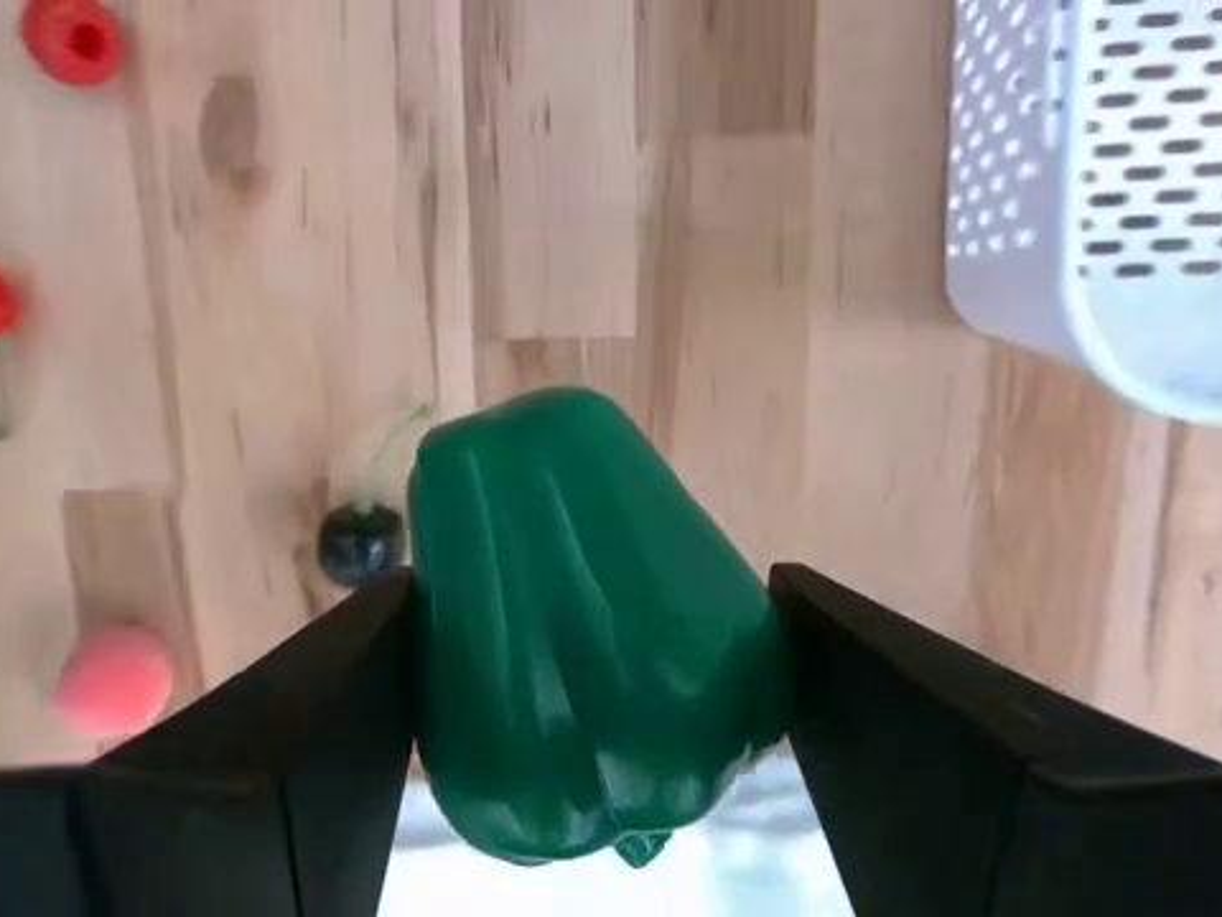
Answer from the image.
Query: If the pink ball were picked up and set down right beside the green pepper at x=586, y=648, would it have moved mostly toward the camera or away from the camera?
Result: toward the camera
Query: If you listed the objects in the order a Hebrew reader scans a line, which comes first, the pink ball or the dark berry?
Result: the dark berry
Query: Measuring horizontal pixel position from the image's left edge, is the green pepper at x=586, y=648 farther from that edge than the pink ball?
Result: yes
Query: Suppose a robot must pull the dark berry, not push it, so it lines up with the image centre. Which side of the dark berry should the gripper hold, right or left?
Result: right
